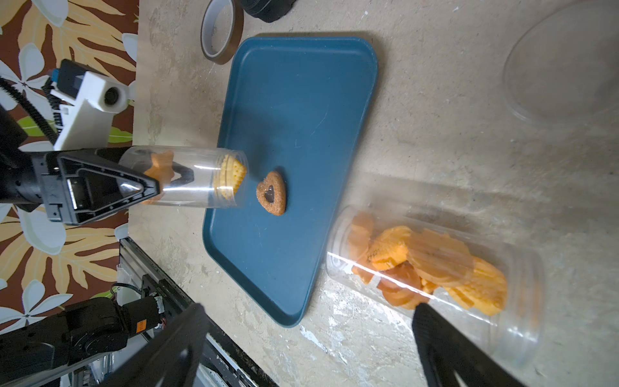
From the wrist camera's view, which side of the orange cookie seen at (162, 163) faces toward the gripper: left or right?
Answer: Right.
In a horizontally flipped print of this photo, which half, right or left, should you tell a friend to check for the orange cookie seen at (162, 163)?
Answer: Right.
